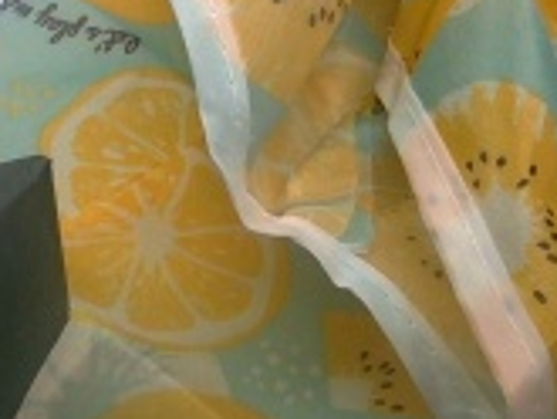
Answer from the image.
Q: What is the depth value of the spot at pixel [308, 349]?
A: The depth is 10.9 centimeters.
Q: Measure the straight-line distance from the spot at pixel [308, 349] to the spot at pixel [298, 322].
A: I get 0.4 centimeters.
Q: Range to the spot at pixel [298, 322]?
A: It's roughly 11.0 centimeters from the lens.
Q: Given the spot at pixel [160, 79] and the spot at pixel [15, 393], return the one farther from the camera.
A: It's the spot at pixel [160, 79].
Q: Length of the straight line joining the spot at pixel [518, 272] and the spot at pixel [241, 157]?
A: Close to 4.2 centimeters.
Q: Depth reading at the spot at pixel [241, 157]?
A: 10.3 centimeters from the camera.
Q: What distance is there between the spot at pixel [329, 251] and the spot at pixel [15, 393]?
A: 4.3 centimeters
